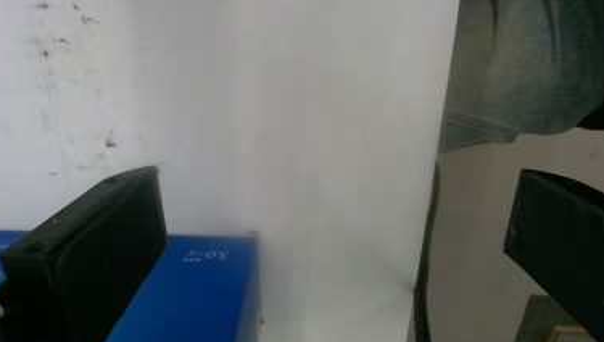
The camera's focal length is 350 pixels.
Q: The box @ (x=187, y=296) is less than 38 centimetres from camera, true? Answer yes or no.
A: yes
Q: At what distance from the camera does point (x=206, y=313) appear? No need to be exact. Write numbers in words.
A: twenty-two centimetres
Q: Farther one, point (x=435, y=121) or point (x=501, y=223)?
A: point (x=501, y=223)
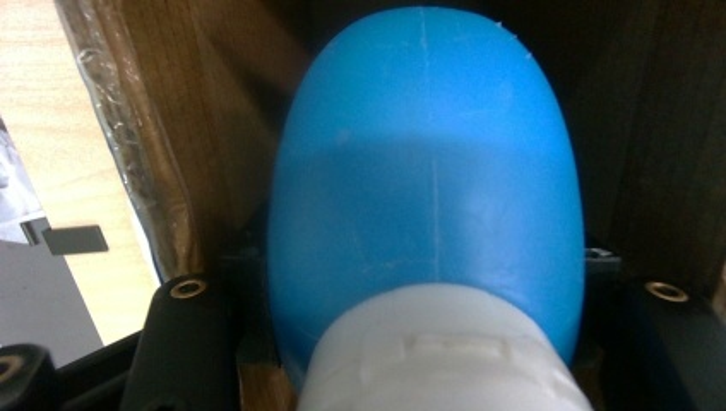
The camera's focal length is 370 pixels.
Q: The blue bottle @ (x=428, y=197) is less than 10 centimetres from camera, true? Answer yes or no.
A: yes
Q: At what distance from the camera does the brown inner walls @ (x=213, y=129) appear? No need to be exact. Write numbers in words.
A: seven centimetres
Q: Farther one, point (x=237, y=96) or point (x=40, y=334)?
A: point (x=40, y=334)
